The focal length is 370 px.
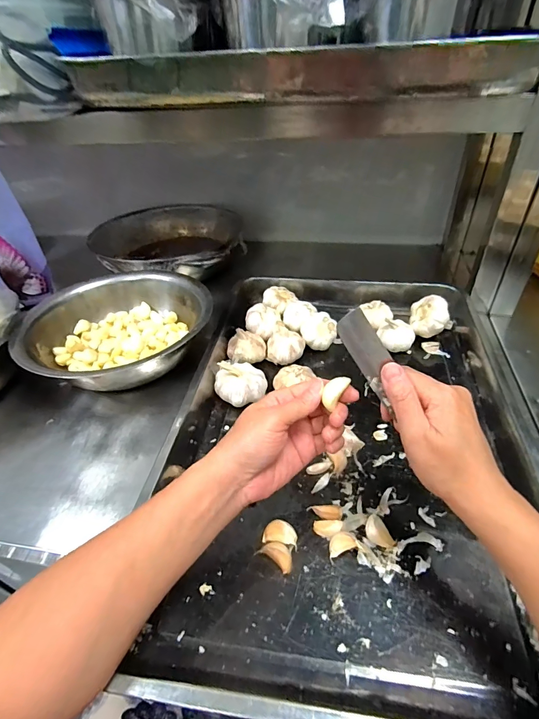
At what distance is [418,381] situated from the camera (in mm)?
283

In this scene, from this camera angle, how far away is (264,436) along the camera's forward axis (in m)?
0.289

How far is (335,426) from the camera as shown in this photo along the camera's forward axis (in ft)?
1.011

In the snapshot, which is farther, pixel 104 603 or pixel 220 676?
pixel 220 676

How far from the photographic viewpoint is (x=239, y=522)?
1.246 feet

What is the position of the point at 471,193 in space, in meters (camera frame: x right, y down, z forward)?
(0.435, -0.351, 0.806)

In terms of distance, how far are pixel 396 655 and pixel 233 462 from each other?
0.206 m

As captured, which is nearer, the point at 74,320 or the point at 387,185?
the point at 74,320

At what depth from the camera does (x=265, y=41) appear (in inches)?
18.59

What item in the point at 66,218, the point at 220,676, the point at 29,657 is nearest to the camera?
the point at 29,657

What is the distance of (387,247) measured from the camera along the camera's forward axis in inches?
36.72

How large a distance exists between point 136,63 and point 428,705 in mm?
706

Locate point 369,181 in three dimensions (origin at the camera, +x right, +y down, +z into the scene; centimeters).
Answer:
(32.5, -56.7, 122.6)

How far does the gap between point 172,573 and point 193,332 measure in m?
0.315

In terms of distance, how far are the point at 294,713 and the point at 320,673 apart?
57 millimetres

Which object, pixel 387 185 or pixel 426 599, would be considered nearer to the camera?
pixel 426 599

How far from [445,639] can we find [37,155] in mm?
1410

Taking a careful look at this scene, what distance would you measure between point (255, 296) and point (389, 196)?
2.555ft

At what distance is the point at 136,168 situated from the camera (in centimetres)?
90.5

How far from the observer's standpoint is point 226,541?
0.365m

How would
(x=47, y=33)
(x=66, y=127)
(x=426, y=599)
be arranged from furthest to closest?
(x=66, y=127)
(x=47, y=33)
(x=426, y=599)

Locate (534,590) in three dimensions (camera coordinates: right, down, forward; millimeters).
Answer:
(168, 147, 218)

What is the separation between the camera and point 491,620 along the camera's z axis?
0.293m
